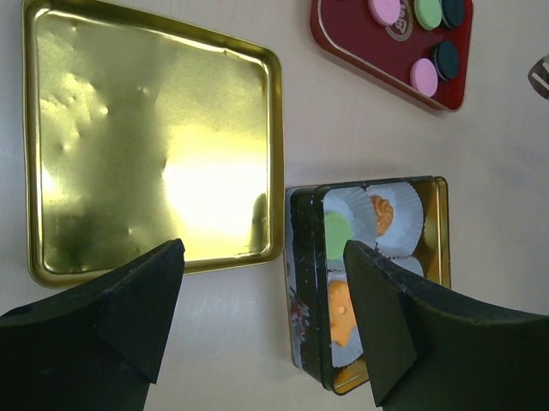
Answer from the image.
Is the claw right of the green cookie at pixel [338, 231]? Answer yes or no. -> no
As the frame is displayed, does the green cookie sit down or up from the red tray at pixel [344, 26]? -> down
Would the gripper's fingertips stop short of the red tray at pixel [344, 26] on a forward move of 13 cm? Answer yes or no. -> yes
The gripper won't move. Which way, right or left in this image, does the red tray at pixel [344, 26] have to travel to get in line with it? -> left
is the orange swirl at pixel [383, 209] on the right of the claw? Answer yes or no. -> yes
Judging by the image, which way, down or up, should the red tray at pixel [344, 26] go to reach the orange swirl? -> down
